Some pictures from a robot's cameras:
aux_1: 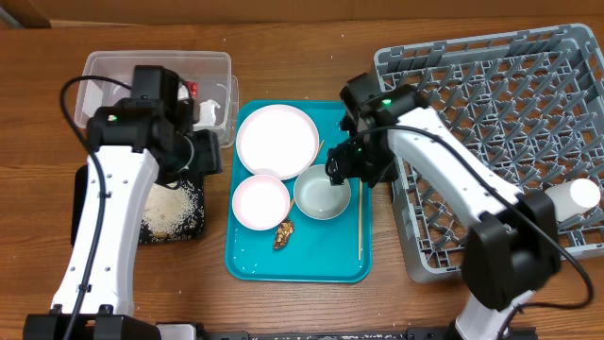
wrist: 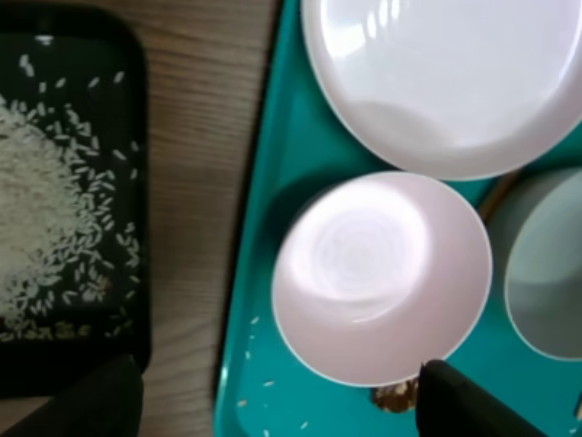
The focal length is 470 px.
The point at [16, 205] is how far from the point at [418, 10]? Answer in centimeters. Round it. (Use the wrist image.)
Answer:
24 cm.
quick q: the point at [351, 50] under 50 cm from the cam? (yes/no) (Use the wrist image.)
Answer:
Yes.
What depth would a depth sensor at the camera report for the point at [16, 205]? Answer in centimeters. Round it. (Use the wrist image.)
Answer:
24 cm.
